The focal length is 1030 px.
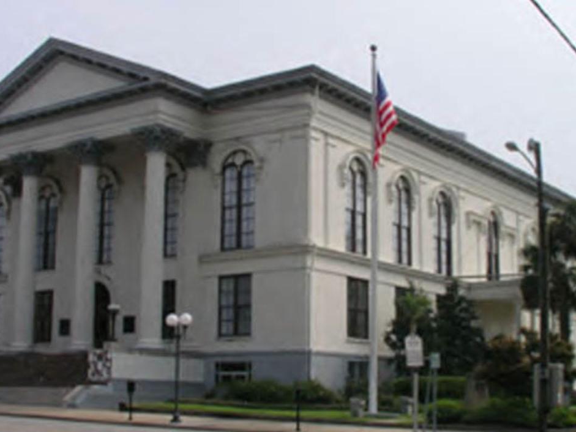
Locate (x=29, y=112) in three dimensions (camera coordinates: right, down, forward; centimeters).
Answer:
(-1305, -523, 5191)

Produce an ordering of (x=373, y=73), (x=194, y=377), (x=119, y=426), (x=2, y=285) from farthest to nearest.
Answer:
(x=2, y=285) > (x=194, y=377) > (x=373, y=73) > (x=119, y=426)

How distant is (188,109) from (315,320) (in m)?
11.6

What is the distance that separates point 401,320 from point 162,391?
38.6ft

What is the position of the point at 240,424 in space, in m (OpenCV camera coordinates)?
(-1.52, 6.64, 32.82)

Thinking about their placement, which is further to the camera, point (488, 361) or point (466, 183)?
point (466, 183)

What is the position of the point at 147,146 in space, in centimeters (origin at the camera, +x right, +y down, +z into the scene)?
(-638, -315, 4677)

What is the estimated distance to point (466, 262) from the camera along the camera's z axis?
198 ft

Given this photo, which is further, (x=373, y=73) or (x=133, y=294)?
(x=133, y=294)

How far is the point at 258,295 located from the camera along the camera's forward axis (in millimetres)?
46609

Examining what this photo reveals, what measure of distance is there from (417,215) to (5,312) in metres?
23.1

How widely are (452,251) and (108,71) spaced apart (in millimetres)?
21981

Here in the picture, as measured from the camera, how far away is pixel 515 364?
3363 cm

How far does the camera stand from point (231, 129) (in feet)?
159

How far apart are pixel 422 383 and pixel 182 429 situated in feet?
57.4

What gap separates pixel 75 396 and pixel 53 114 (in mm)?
15984

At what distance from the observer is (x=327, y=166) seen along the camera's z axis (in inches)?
1849

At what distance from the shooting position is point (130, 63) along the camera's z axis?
156 ft

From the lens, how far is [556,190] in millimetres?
74523

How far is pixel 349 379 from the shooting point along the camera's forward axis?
46.9m

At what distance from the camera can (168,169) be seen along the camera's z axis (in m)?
50.5

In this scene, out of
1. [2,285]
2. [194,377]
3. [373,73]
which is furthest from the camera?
[2,285]
